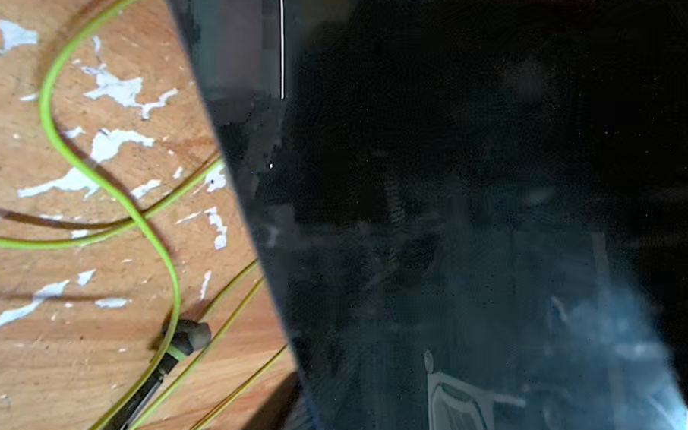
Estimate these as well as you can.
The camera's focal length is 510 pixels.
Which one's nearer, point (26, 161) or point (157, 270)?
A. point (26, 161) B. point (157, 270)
A
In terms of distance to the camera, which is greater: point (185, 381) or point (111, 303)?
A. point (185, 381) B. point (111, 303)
A
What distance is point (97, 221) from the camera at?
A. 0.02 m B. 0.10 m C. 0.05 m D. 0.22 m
D
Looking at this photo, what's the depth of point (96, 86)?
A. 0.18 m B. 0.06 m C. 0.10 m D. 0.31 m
A
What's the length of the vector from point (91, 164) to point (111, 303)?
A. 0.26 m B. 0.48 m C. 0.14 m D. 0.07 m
D
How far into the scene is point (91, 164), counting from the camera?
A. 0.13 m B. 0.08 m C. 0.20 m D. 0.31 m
C
